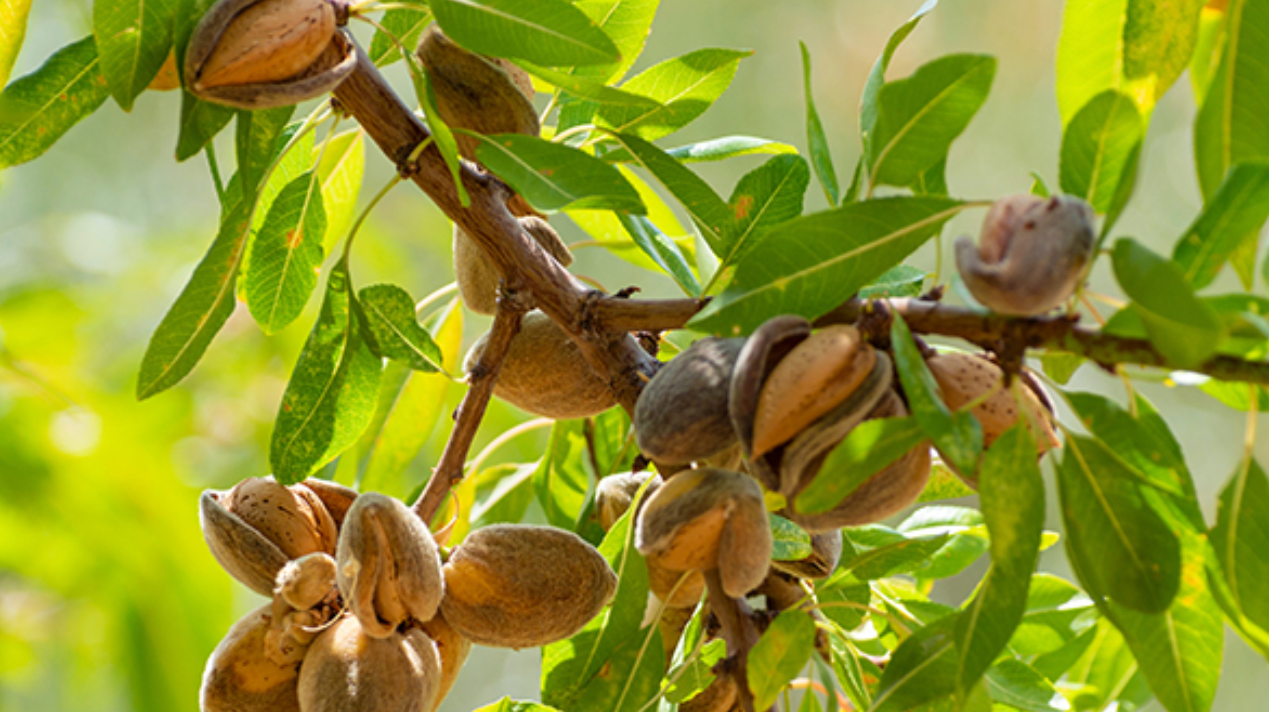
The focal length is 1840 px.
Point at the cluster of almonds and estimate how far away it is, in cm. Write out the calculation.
Location: (373, 613)
Edge pixels: (217, 648), (616, 578)
Span in the image = √((616 - 217)² + (648 - 578)²) = 405 px
True span ≈ 9.3 cm
Distance = focal length · true span / span in the image = 1840 · 9.3 / 405 = 42.3 cm
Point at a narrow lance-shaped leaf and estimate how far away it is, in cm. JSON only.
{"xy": [995, 596], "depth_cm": 36.5}
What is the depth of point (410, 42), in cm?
46.4
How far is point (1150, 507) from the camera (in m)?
0.369
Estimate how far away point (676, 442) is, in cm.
38.0
